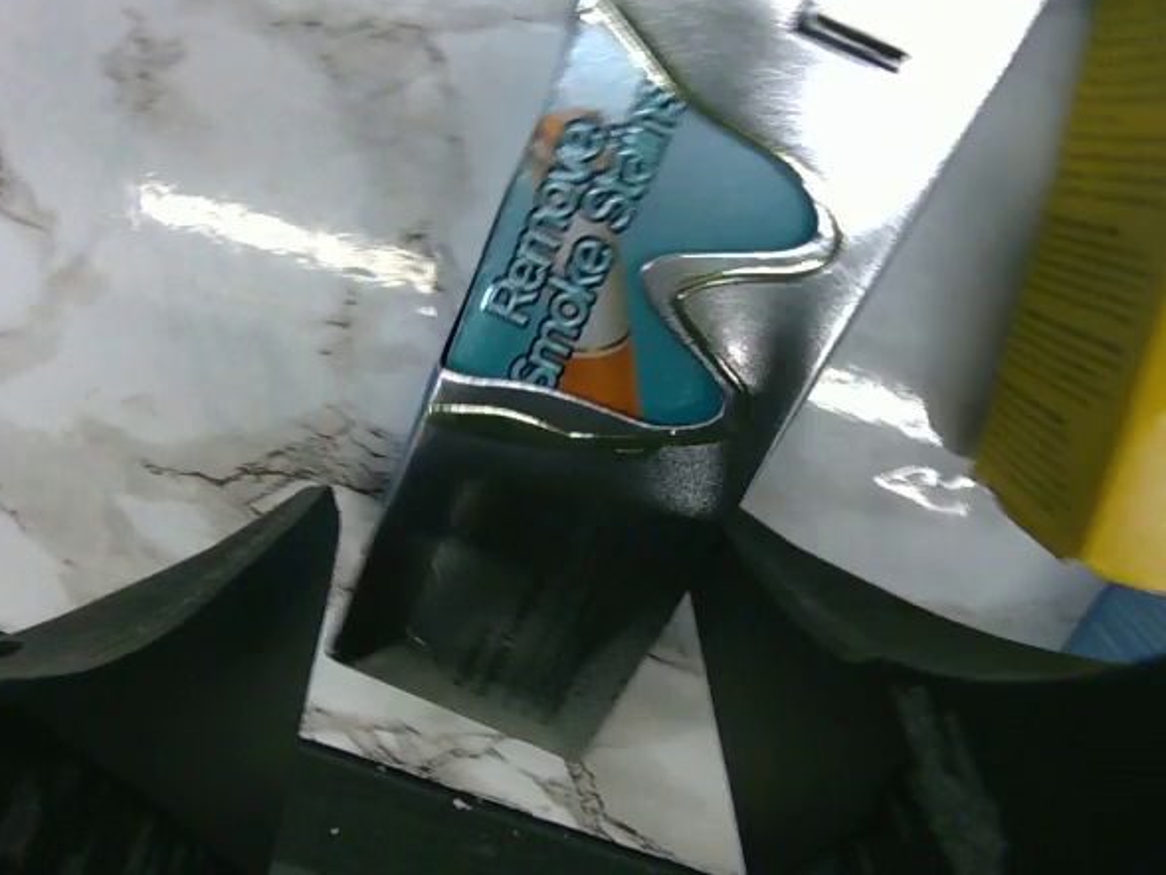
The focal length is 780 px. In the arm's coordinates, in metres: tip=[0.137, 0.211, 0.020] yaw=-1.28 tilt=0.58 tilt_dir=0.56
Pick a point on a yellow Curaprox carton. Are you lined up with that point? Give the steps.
Yellow Curaprox carton: at (1071, 458)
Spot straight below the gripper: (506, 506)
Gap right in the picture ≈ 0.086 m
Gap up in the picture ≈ 0.023 m
Picture right, in the arm's axes = (cos(yaw), sin(yaw)) = (cos(-1.28), sin(-1.28)) = (0.287, -0.958)
Picture up, in the arm's axes = (-sin(yaw), cos(yaw)) = (0.958, 0.287)
Move = gap right × picture right + gap up × picture up = 0.086 × (0.287, -0.958) + 0.023 × (0.958, 0.287) = (0.047, -0.076) m
New position = tip + move = (0.137, 0.211) + (0.047, -0.076) = (0.184, 0.135) m
Distance to move = √(0.047² + (-0.076)²) = 0.089 m
Lined up (within 0.02 m)? 0.089 ≥ 0.02, so no
